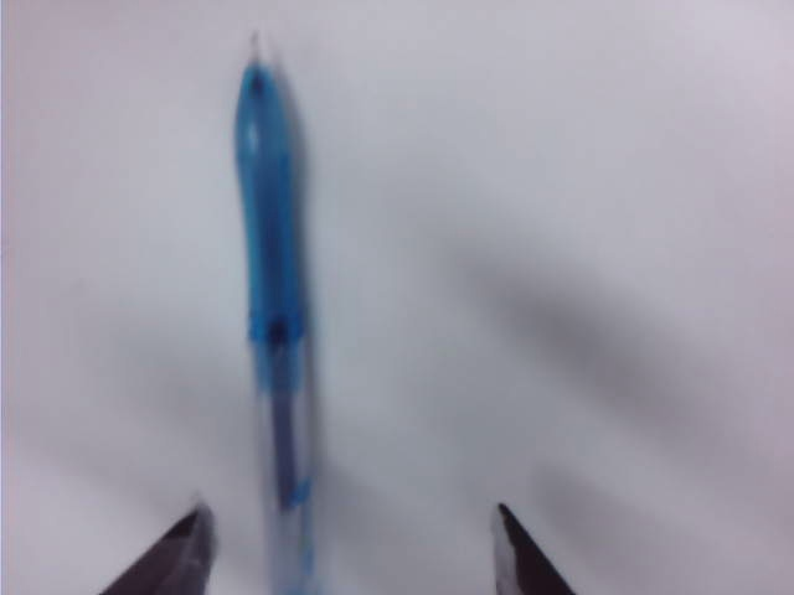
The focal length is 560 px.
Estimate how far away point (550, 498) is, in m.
0.127
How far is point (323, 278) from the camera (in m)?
0.118
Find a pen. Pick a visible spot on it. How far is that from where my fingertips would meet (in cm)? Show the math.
Where the fingertips would meet: at (351, 515), depth ≈ 9.6 cm
Pen: at (277, 331), depth ≈ 11.7 cm
Ahead = object depth - fingertip depth = 11.7 - 9.6 = 2.1 cm
Right of the fingertips ≈ -1.7 cm
Down from the fingertips ≈ -3.0 cm
Straight-line distance = √(ahead² + right² + down²) = √(2.1² + (-1.7)² + (-3.0)²) = 4.0 cm
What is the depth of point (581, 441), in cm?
12.2
